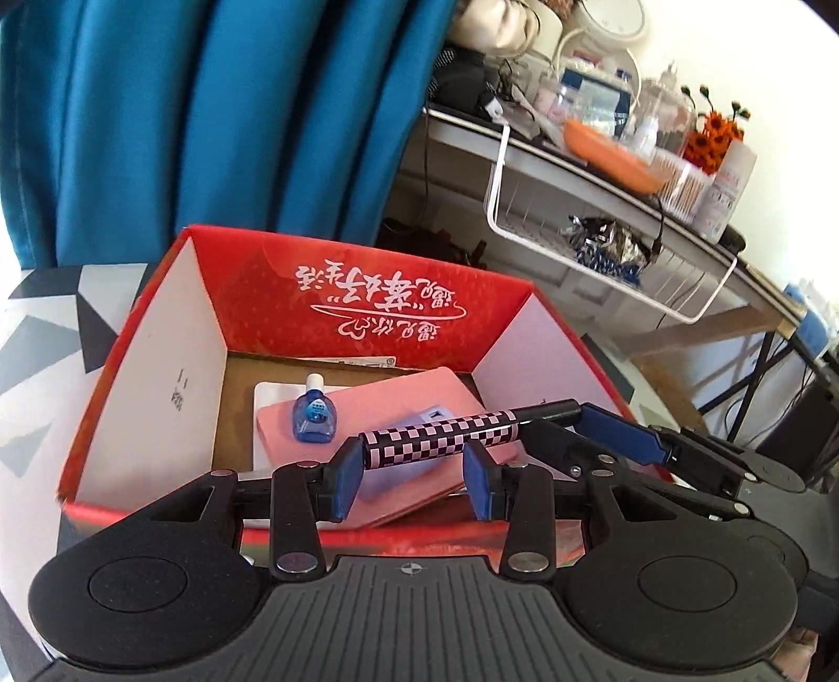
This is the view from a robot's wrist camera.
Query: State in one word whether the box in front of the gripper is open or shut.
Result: Open
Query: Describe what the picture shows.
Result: A black robotic gripper holds a black-and-pink checkered tube in front of a red box with a small bottle and a flat pink item inside, with a curtain and a cluttered shelf in the background.
Query: How far should the jaws open to grab the small blue dropper bottle at pixel column 313, row 414 in millimeters? Format: JSON
Result: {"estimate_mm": 28}
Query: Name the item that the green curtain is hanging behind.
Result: The curtain is blue, not green, and it hangs behind the box.
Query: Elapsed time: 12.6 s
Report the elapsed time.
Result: The elapsed time is 12.6 s.
Query: In terms of distance to the camera, which is greater: the blue curtain at pixel column 209, row 131 or the open red box at pixel column 157, row 367? Format: JSON
Result: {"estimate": "blue curtain"}
